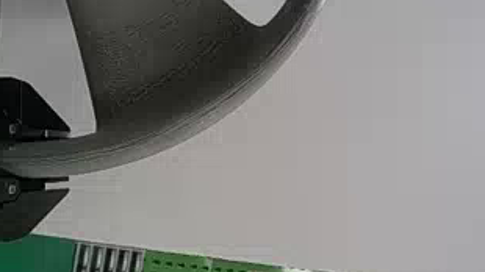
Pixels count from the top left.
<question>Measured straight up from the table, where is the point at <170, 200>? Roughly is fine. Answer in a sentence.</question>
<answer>It's 0 in up.</answer>
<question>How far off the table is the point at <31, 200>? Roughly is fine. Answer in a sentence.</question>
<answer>Its height is 9 in.</answer>
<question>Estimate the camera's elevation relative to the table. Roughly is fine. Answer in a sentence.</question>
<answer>It's 15 in up.</answer>
